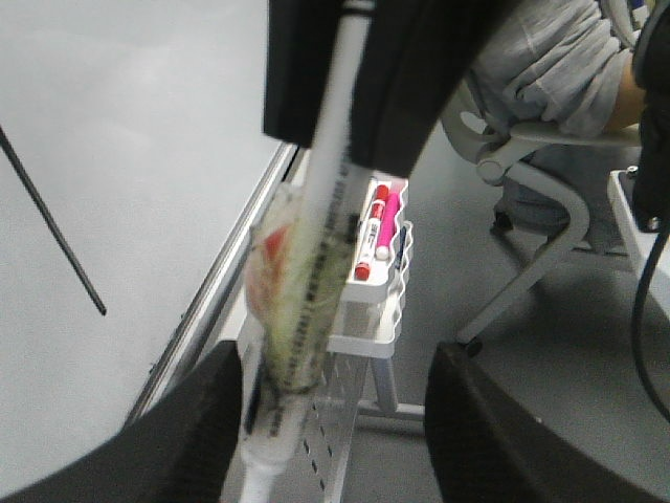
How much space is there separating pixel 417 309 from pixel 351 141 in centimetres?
125.0

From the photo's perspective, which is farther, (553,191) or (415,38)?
(553,191)

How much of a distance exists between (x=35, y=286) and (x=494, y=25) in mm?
164

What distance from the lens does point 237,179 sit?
0.327 metres

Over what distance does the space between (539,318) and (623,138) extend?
65.8cm

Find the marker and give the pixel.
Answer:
(363,252)

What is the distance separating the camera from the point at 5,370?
0.541 ft

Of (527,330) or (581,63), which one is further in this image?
(527,330)

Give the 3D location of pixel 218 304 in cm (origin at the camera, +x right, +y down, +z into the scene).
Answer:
(-6.7, 4.2, 29.5)

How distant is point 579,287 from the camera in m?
1.317

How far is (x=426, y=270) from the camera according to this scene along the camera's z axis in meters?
1.415

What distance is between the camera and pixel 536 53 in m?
0.681

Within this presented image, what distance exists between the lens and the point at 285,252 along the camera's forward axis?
0.113 m

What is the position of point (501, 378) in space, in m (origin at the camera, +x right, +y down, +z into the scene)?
(0.368, 0.328, 1.150)

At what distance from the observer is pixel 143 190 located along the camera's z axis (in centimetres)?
23.1

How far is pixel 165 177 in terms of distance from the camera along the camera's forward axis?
0.814 feet

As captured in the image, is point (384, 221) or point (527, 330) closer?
point (384, 221)

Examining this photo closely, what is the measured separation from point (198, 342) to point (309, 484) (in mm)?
325
